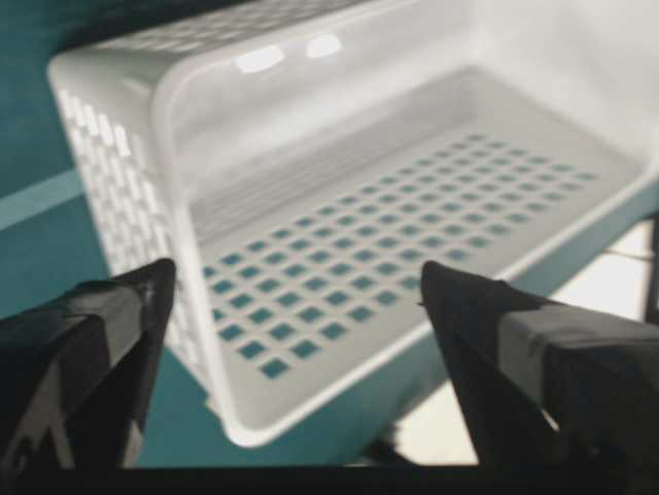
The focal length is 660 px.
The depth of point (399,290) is 0.281 metres.
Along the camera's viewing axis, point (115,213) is 0.264 metres out.
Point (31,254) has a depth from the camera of 0.291 metres.
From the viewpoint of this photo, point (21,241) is 0.287 metres away.
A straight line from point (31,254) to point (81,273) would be 0.026 metres long.
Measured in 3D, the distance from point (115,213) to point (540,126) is 0.236 metres.
